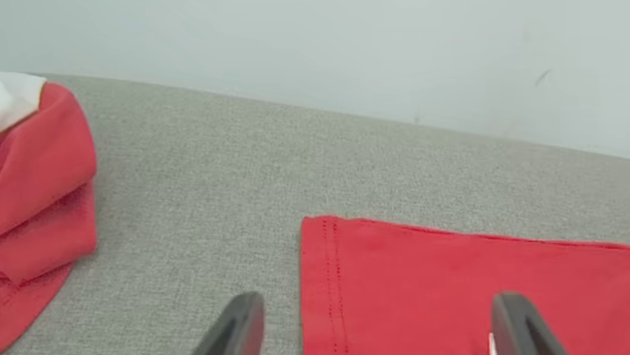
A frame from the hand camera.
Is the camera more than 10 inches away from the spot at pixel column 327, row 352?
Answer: no
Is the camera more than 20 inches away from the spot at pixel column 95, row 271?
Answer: no
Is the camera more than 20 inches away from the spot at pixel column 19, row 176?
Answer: no
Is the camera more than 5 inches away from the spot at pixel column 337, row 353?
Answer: yes
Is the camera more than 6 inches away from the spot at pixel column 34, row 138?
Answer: yes
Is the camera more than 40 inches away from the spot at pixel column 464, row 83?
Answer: no
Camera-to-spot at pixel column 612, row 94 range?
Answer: roughly 23.7 inches
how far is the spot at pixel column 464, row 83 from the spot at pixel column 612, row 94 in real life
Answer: roughly 6.5 inches
